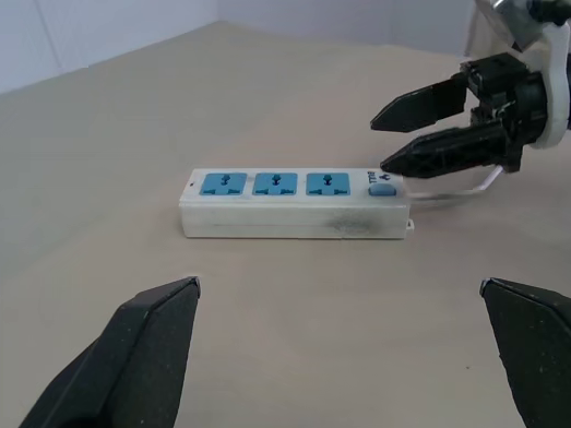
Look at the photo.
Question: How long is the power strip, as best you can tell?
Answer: 172 millimetres

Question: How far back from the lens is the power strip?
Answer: 321 millimetres

